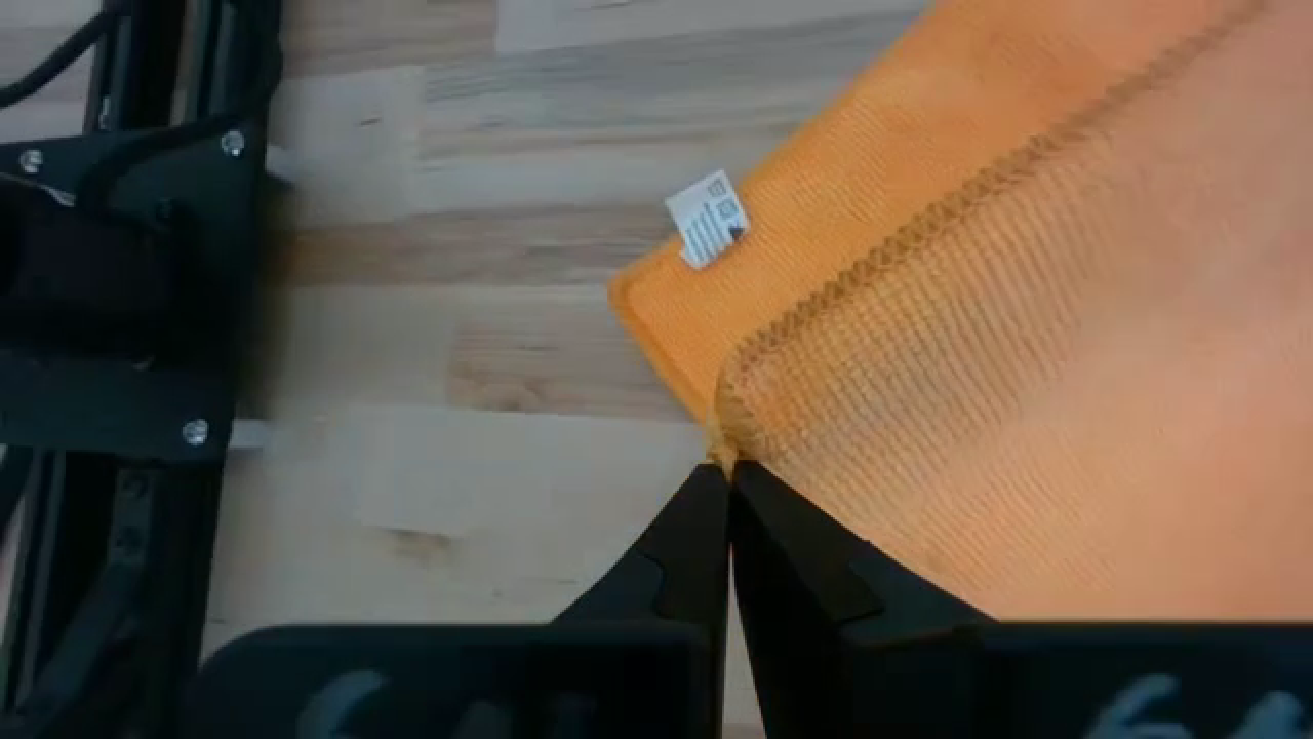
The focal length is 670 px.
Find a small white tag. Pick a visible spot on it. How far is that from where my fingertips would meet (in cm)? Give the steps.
Where the fingertips would meet: at (724, 493), depth ≈ 11.0 cm
Small white tag: at (708, 220), depth ≈ 21.4 cm
Ahead = object depth - fingertip depth = 21.4 - 11.0 = 10.4 cm
Right of the fingertips ≈ 0.5 cm
Down from the fingertips ≈ -6.9 cm
Straight-line distance = √(ahead² + right² + down²) = √(10.4² + 0.5² + (-6.9)²) = 12.5 cm
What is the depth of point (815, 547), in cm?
7.4
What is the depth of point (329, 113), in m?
0.270
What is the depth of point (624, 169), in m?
0.228
